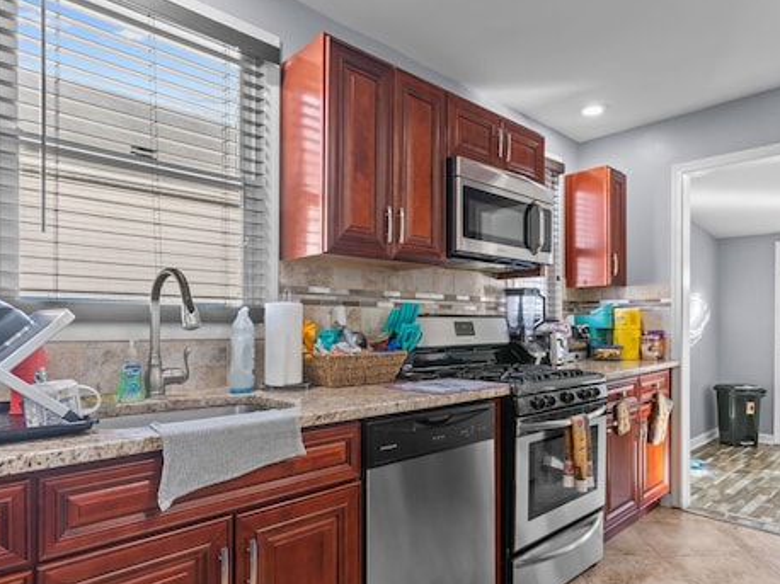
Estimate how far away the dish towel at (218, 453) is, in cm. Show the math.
Endpoints: (161, 468), (305, 449)
Real size ≈ 34.9 cm
Size in the image = √((305 - 161)² + (468 - 449)²) = 145 px
Focal length ≈ 540 px
Depth = focal length · real size / size in the image = 540 · 34.9 / 145 = 130.0 cm
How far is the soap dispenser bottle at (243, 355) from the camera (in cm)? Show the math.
Endpoints: (242, 306), (241, 394)
Real size ≈ 31.3 cm
Size in the image = √((242 - 241)² + (394 - 306)²) = 88 px
Depth = focal length · real size / size in the image = 540 · 31.3 / 88 = 192.1 cm
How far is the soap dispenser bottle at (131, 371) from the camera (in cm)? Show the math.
Endpoints: (131, 339), (131, 403)
Real size ≈ 20.1 cm
Size in the image = 403 - 339 = 64 px
Depth = focal length · real size / size in the image = 540 · 20.1 / 64 = 169.6 cm
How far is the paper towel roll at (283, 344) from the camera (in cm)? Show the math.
Endpoints: (283, 301), (283, 387)
Real size ≈ 31.8 cm
Size in the image = 387 - 301 = 86 px
Depth = focal length · real size / size in the image = 540 · 31.8 / 86 = 199.7 cm
